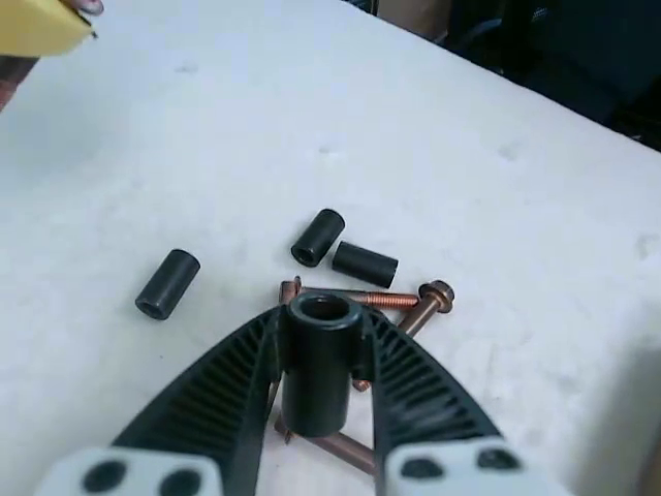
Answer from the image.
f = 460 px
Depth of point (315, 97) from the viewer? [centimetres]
Maybe 37.1 centimetres.
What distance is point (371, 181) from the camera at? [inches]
The camera is 12.5 inches from point (371, 181).
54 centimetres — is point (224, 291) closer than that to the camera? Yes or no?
yes
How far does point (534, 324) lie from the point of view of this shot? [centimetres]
26.2 centimetres, roughly.
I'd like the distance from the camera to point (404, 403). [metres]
Maybe 0.093 metres.
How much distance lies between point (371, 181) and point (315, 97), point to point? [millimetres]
approx 100 millimetres
